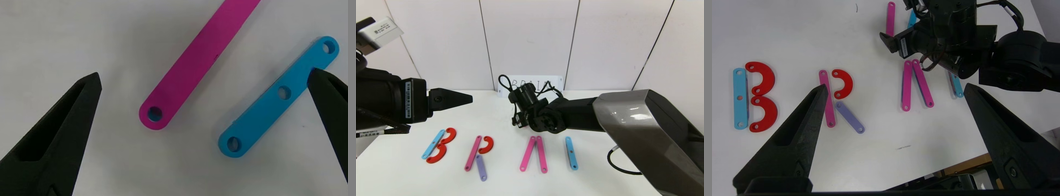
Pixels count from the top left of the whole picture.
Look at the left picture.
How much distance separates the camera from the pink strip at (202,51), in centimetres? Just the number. 17.3
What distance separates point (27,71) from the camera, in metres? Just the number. 0.170
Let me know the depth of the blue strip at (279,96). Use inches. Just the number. 7.3
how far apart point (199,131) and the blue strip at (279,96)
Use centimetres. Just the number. 6.2
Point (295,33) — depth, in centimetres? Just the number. 19.7
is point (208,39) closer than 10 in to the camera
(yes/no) yes
